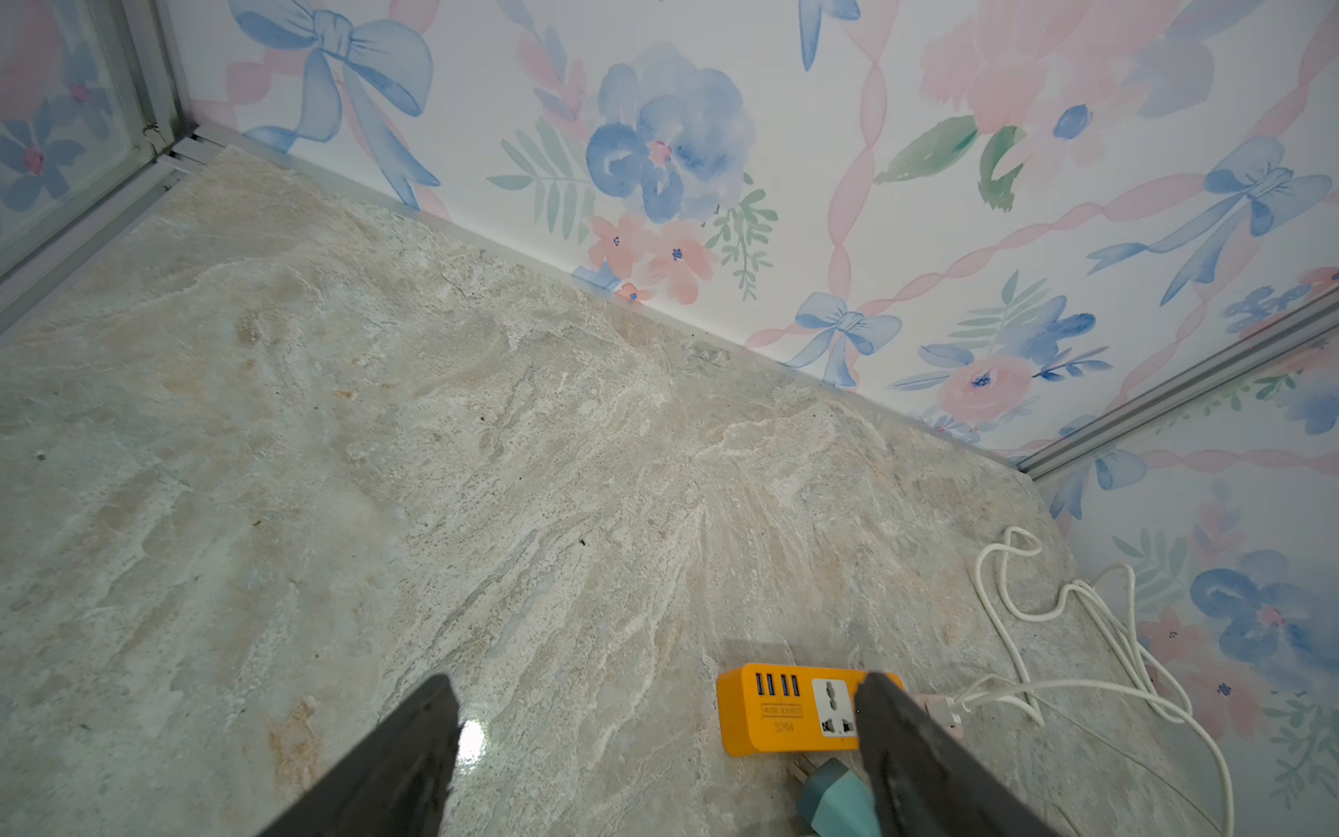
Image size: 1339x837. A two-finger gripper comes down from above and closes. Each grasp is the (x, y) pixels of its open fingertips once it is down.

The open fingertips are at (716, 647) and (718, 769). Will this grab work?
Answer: No

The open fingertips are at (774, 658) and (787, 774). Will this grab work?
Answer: Yes

